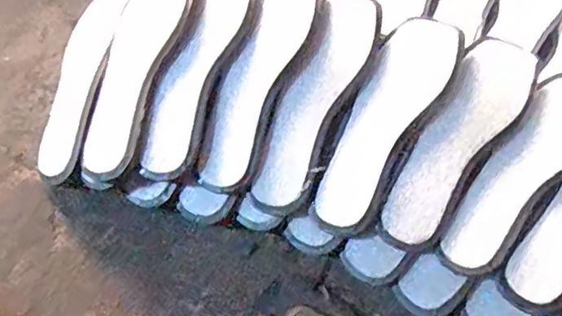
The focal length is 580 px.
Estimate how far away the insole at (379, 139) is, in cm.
59.6
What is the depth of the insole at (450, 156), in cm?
59.0
